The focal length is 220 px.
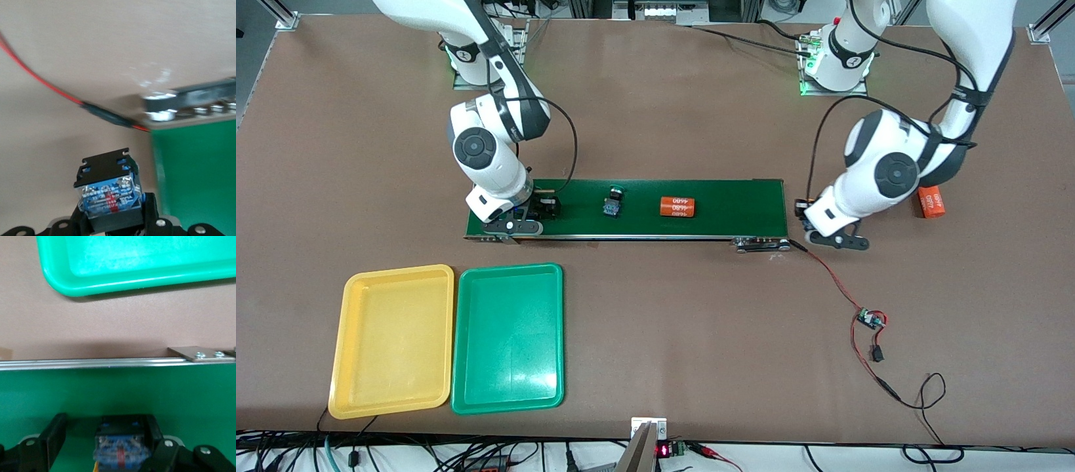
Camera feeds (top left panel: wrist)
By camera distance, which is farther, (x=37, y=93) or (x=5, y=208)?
(x=5, y=208)

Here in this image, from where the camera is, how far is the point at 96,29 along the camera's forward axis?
0.223 metres

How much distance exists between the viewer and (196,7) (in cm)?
21.6

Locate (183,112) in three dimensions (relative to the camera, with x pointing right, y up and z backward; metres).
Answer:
(0.055, 0.005, -0.185)

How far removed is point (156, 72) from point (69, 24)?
9.9 cm

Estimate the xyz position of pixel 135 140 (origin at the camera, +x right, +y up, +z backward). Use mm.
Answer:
(20, -25, -255)

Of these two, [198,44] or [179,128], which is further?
[198,44]

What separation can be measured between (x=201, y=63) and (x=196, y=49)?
0.60 inches

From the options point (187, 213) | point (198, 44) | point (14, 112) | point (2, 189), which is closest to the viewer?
point (187, 213)

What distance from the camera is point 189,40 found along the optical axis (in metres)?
0.225

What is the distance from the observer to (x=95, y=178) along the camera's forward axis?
12.4 centimetres

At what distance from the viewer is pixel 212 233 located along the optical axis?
10.2cm

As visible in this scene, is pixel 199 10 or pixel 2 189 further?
pixel 2 189

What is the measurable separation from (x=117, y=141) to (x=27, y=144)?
0.101m

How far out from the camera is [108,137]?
25.4 cm

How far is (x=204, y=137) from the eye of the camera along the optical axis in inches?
7.18

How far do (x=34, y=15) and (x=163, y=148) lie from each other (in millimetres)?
174

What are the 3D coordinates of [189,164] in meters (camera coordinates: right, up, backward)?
(0.062, -0.040, -0.190)

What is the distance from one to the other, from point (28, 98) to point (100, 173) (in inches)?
5.98

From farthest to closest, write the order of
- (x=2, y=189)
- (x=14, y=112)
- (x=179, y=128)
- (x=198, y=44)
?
(x=2, y=189)
(x=14, y=112)
(x=198, y=44)
(x=179, y=128)

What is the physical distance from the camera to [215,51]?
0.227 m

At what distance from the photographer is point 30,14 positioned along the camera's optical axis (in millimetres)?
220

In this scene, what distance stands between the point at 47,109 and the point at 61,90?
26 mm
